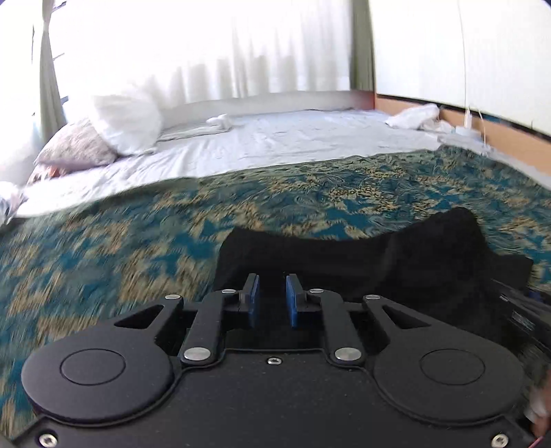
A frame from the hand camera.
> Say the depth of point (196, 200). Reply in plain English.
Relative to the camera, point (196, 200) sits at a depth of 47 centimetres.
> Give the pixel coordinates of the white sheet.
(276, 145)
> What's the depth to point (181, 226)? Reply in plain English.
Point (181, 226) has a depth from the camera of 39 centimetres.
